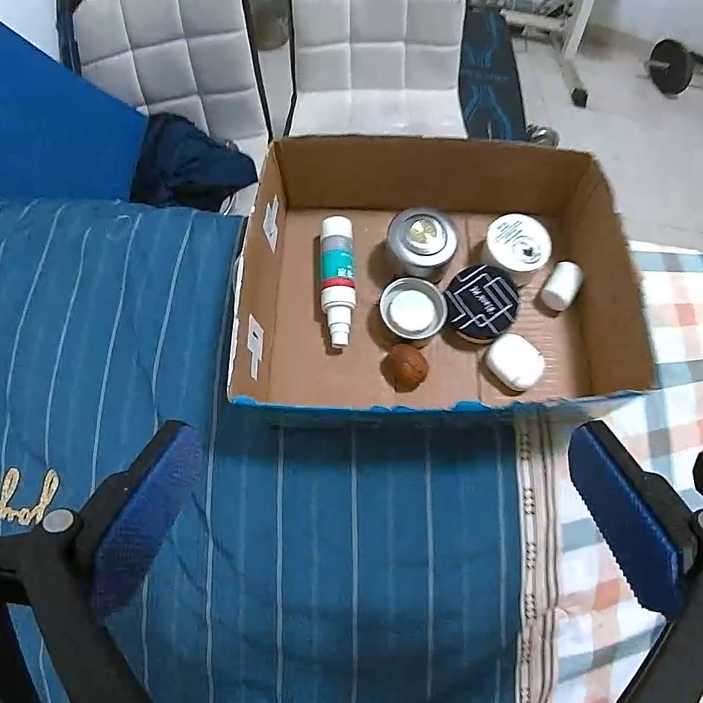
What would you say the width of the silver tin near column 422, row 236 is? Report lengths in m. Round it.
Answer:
0.07
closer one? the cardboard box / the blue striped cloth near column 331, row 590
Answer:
blue striped cloth
